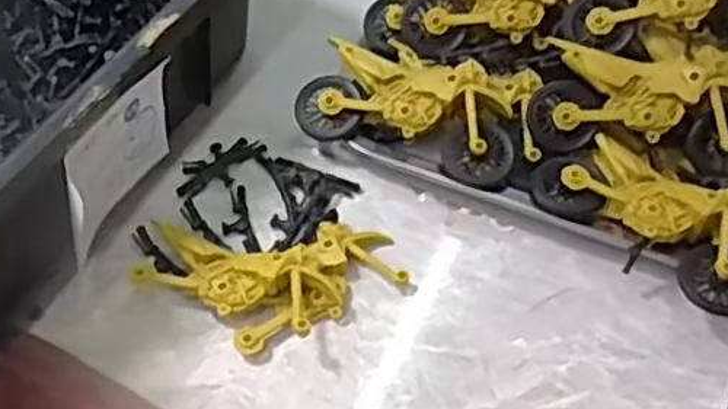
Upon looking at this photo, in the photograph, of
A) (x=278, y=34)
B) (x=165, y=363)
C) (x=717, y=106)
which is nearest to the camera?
(x=165, y=363)

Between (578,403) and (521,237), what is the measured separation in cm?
9.6

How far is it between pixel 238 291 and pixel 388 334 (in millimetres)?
76

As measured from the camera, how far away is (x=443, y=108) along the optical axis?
0.494 metres

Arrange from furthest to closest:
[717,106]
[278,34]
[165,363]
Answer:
[278,34], [717,106], [165,363]

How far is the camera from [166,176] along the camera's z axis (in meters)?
0.495

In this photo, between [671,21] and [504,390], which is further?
[671,21]

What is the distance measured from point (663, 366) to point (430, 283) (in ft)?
0.387

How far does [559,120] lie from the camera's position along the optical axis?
49.3 centimetres

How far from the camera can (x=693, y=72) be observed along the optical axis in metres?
0.485

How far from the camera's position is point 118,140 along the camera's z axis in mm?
441

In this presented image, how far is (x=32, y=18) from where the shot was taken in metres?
0.527

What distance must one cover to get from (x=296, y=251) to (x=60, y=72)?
188mm

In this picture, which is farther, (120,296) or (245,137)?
(245,137)

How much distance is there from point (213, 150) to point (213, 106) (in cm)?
4.0

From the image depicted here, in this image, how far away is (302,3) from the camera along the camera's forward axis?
0.595 meters

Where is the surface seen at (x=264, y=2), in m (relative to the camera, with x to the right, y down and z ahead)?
(-0.066, -0.133, 0.595)

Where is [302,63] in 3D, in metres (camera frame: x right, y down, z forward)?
(-0.038, -0.087, 0.560)

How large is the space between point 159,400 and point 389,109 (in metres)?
0.194

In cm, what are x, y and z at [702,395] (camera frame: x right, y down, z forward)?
(15.9, 9.0, 44.7)

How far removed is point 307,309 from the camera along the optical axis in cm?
44.7

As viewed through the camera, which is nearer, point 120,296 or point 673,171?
point 120,296

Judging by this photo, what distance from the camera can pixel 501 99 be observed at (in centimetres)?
50.1
